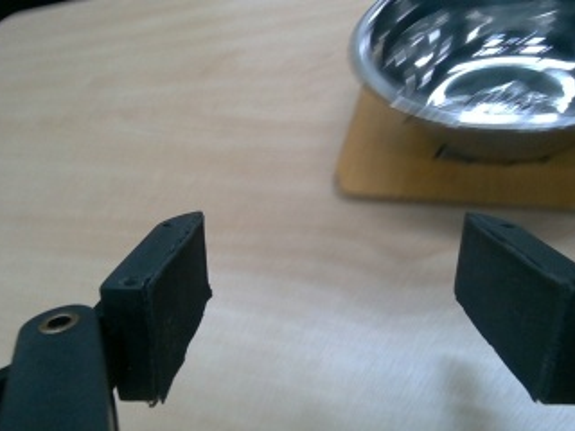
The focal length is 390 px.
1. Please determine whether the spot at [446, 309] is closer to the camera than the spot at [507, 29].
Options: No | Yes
Yes
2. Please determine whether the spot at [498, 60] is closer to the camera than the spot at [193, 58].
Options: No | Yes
Yes
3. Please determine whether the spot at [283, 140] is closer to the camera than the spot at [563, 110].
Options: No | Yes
No
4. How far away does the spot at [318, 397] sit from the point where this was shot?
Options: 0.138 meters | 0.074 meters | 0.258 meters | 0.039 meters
0.138 meters
